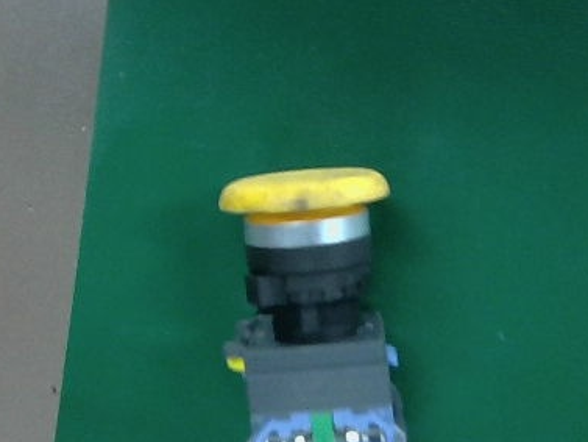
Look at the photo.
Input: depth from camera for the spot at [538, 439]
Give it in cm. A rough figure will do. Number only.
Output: 18
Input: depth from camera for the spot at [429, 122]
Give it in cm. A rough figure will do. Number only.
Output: 18
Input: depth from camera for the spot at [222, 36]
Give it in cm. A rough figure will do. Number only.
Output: 18
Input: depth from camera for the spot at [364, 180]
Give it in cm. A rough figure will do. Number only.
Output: 16
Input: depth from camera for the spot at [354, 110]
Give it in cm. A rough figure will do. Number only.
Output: 18
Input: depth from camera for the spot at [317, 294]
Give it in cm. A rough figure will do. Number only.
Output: 16
